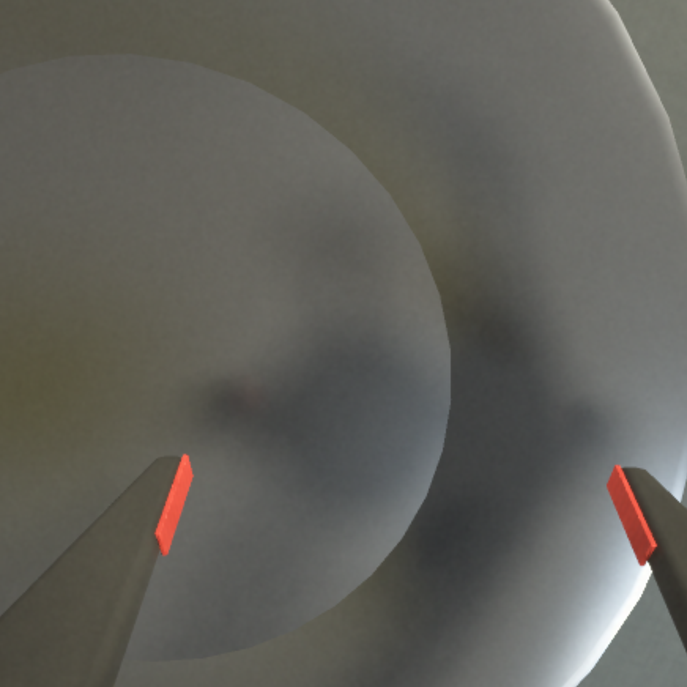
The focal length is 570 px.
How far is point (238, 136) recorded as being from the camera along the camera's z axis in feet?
0.416

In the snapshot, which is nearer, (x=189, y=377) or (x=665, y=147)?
(x=665, y=147)

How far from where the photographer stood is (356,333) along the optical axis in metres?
0.135

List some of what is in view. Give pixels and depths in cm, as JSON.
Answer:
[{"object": "plate", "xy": [303, 315], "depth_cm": 13.4}]

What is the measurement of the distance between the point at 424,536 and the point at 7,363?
109 mm

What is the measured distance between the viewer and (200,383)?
0.450ft

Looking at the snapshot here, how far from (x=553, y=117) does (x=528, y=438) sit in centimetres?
7.2

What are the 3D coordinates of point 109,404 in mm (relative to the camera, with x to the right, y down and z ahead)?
(-56, 15, 138)

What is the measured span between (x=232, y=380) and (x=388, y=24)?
0.084m

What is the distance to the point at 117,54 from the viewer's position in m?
0.124

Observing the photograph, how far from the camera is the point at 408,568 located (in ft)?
0.473

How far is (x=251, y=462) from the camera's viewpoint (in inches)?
5.54

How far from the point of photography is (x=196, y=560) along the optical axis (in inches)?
5.73

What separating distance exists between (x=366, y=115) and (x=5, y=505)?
127mm

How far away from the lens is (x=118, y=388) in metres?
0.137

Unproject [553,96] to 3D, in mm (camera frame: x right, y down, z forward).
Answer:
(43, -50, 116)
